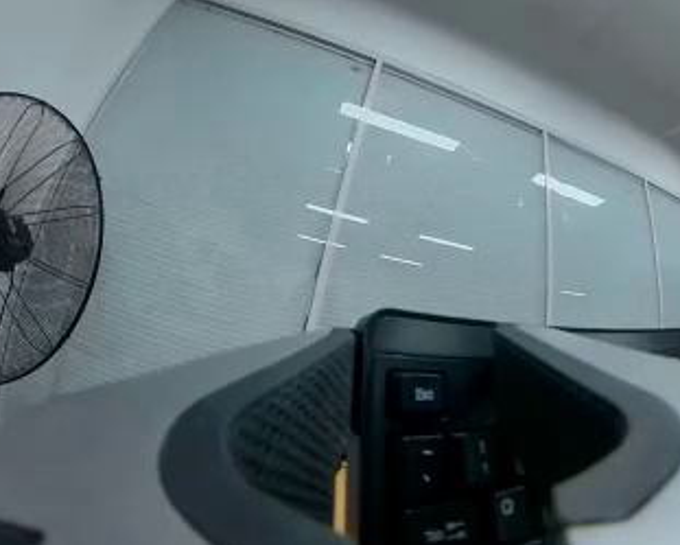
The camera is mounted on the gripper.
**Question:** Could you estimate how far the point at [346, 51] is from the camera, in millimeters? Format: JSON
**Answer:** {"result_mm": 984}

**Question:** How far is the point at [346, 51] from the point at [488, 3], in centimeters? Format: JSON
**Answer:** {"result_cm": 121.7}

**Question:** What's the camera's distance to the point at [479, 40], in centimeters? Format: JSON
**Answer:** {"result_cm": 128.5}

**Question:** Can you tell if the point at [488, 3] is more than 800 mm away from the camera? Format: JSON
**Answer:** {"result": true}

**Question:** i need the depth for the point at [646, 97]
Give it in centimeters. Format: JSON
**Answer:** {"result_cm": 147.2}

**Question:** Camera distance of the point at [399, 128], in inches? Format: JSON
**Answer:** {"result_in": 38.1}

